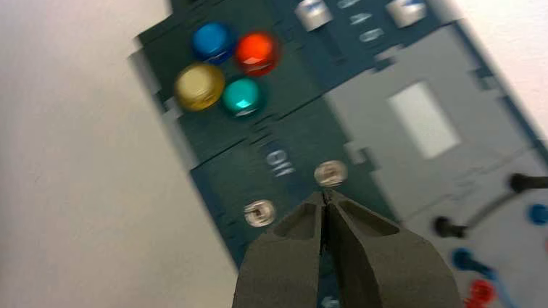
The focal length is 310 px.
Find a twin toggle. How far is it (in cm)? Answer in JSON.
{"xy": [330, 174], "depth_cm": 20.6}
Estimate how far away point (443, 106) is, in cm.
20.8
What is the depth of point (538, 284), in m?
0.190
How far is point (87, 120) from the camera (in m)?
0.226
